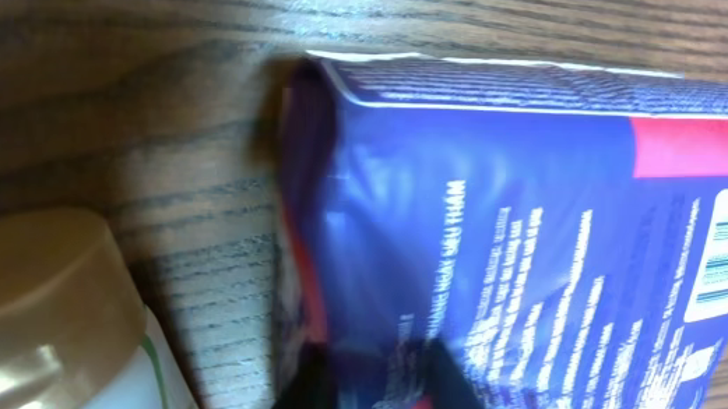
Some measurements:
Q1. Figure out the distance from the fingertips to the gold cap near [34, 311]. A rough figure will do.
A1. Approx. 6 cm.

